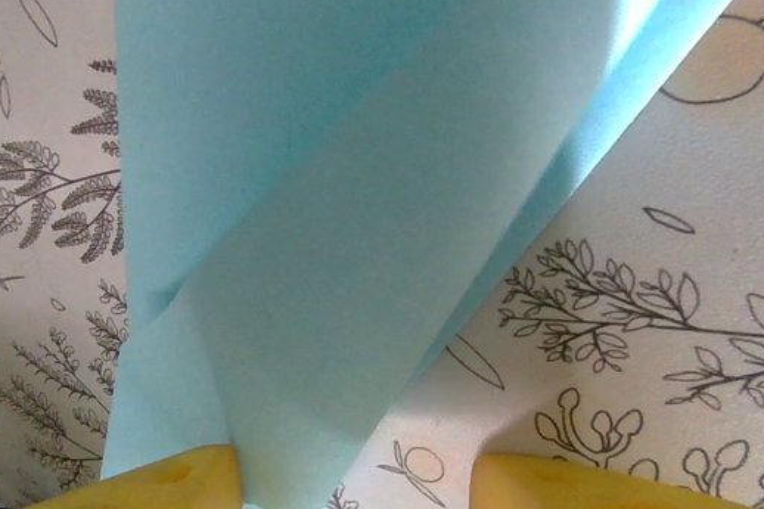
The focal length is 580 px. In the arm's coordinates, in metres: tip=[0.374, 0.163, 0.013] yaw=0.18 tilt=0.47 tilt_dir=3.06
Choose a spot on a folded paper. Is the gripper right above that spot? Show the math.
Folded paper: pixel (328, 236)
Where the gripper would land: (380, 452)
Gap right in the picture ≈ -0.004 m
Gap up in the picture ≈ 0.040 m
Picture right, in the arm's axes = (cos(yaw), sin(yaw)) = (cos(0.18), sin(0.18)) = (0.984, 0.179)
Picture up, in the arm's axes = (-sin(yaw), cos(yaw)) = (-0.179, 0.984)
Move = gap right × picture right + gap up × picture up = -0.004 × (0.984, 0.179) + 0.040 × (-0.179, 0.984) = (-0.011, 0.039) m
Goal = tip + move = (0.374, 0.163) + (-0.011, 0.039) = (0.363, 0.202) m
Length of the move = √((-0.011)² + 0.039²) = 0.041 m
Lined up (within 0.02 m)? 0.041 ≥ 0.02, so no
